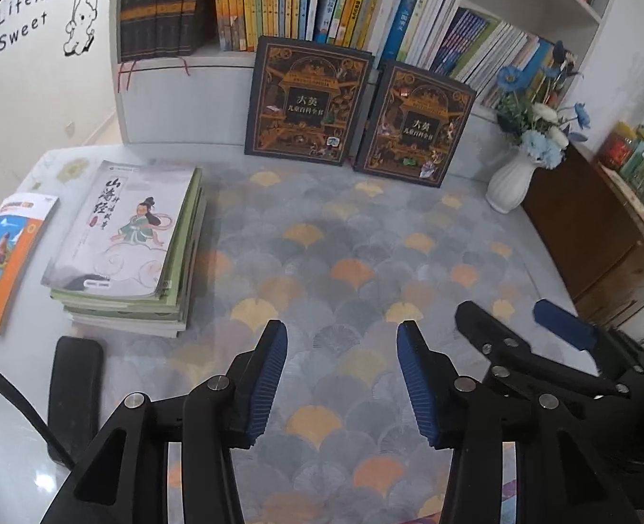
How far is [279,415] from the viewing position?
0.901ft

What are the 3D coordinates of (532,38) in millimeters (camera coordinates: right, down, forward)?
(450, -486, 368)

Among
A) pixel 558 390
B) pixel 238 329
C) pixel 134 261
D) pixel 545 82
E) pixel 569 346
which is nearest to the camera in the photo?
pixel 558 390

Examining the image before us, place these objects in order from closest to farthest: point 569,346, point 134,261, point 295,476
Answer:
point 295,476
point 134,261
point 569,346

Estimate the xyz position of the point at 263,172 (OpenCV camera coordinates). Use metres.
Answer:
(-0.108, -0.162, 0.508)

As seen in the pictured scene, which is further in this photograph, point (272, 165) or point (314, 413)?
point (272, 165)

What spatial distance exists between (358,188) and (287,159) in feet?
0.496

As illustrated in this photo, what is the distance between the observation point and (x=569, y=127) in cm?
40.9

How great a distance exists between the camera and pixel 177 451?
0.225 m

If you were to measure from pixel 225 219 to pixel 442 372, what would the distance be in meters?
0.393

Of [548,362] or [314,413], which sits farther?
[314,413]

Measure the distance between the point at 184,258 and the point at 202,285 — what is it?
54 mm

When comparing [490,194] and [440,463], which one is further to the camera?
[490,194]

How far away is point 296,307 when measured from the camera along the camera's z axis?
35.5 centimetres

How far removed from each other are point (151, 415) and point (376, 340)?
0.309 m

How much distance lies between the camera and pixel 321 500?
22.4cm

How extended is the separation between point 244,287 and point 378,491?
0.287 meters

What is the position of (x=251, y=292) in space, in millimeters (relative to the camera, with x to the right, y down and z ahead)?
(-87, 38, 354)

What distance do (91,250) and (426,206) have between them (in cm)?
55.2

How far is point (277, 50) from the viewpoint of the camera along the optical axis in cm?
38.2

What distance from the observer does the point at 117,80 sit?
379 millimetres

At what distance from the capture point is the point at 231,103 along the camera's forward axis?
475mm

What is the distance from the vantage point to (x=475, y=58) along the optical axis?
1.441ft
